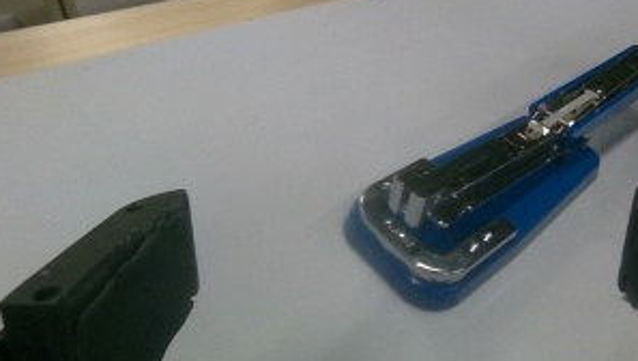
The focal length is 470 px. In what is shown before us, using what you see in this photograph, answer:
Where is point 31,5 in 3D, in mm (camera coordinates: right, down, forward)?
(-713, -437, 1214)

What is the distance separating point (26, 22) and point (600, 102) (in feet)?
4.527

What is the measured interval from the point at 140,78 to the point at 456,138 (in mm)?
178

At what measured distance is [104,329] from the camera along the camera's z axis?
0.220 feet

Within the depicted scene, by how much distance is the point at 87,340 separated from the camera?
6.4cm

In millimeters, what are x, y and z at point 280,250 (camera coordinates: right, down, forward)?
(-15, 28, 186)

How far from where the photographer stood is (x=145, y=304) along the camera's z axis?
3.01 inches

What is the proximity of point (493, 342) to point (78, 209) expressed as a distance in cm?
17.0

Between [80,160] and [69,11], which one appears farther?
[69,11]

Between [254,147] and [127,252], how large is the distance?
16.0 centimetres

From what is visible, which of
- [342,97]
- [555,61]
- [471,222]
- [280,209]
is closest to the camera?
[471,222]

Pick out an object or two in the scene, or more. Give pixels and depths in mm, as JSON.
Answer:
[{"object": "stapler", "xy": [490, 196], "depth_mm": 178}]

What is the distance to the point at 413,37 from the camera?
12.73 inches

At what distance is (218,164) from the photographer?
0.220 meters

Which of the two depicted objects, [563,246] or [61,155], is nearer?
[563,246]

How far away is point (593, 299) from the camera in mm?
173

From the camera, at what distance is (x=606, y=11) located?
37.9 centimetres

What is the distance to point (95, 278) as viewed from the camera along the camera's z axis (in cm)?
6.7
